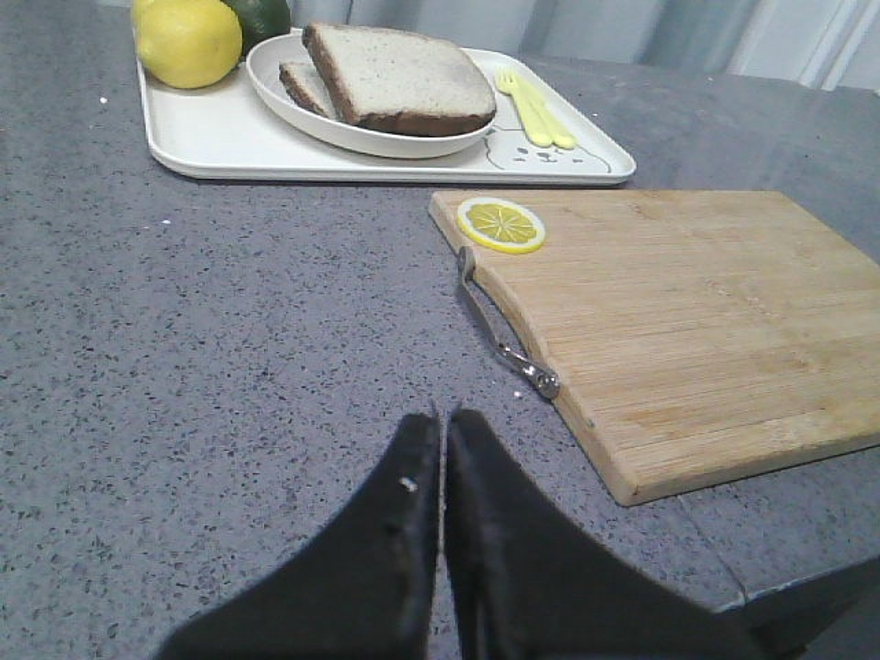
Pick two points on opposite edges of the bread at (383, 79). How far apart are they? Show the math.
True span ≈ 13.8 cm
Opposite edges: (319, 71), (492, 93)
Span in the image = √((492 - 319)² + (93 - 71)²) = 174 px
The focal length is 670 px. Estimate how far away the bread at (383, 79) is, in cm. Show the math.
Distance = focal length · true span / span in the image = 670 · 13.8 / 174 = 53.1 cm
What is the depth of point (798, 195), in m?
0.627
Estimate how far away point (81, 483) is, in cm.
24.7
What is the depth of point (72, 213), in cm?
36.9
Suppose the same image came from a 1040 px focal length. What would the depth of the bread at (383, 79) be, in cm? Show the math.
Distance = focal length · true span / span in the image = 1040 · 13.8 / 174 = 82.5 cm
